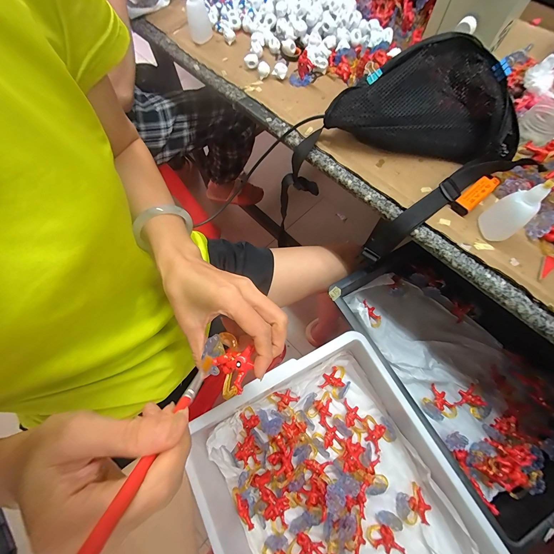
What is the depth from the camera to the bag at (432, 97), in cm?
36.4
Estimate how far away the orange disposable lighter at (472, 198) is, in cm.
36.6
